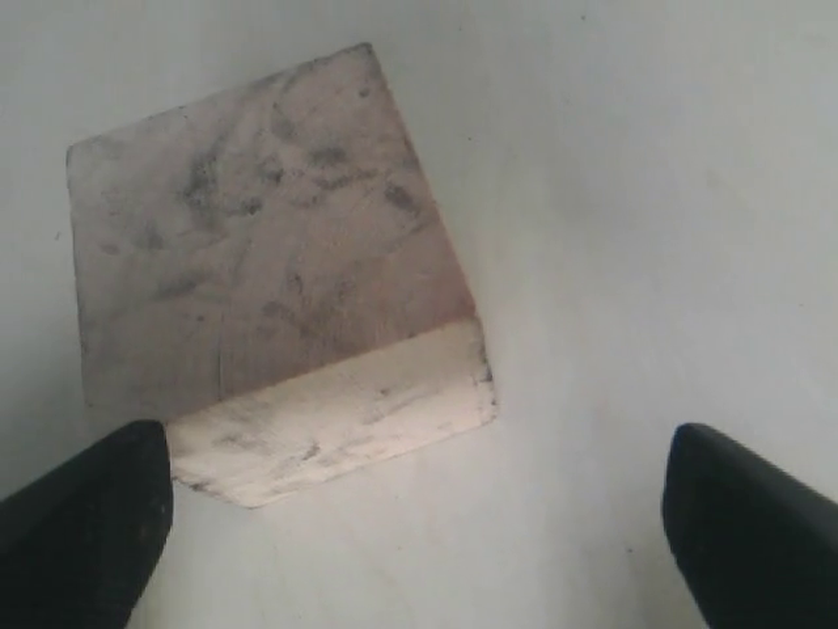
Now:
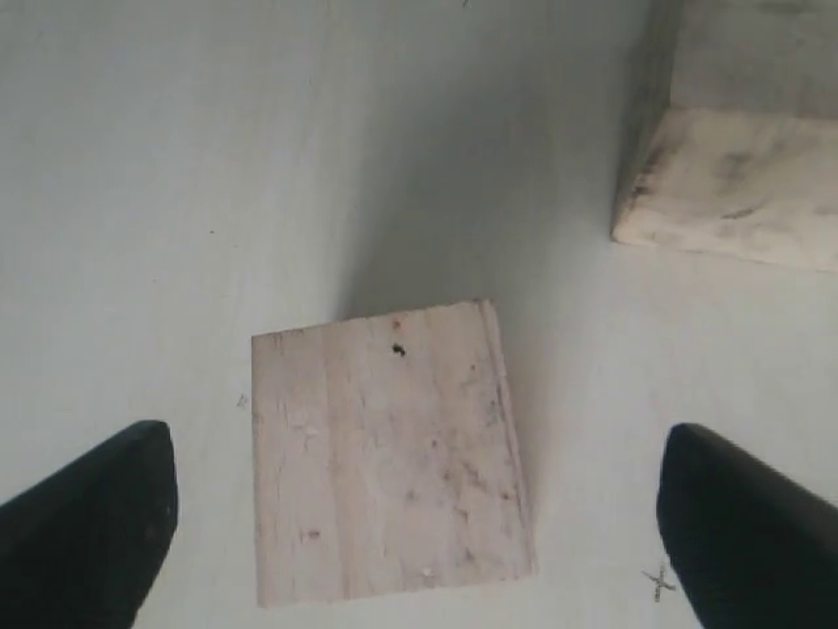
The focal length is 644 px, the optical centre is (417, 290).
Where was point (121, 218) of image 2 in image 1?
out of view
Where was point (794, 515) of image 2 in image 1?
on the gripper
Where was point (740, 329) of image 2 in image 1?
[341, 508]
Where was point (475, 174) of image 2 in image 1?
[79, 410]
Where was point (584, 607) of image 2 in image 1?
out of view
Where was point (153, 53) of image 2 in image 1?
out of view
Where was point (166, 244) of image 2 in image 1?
out of view
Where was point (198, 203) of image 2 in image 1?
out of view
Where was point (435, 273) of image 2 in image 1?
hidden
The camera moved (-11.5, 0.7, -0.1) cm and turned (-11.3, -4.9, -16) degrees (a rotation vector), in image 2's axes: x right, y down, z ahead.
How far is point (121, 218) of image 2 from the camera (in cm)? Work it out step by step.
Match in image 1: out of view, so can't triangulate
Depth ≈ 24.4 cm
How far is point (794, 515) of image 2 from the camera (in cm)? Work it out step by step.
Match in image 1: it moves with the camera, so can't triangulate
Depth ≈ 8.5 cm
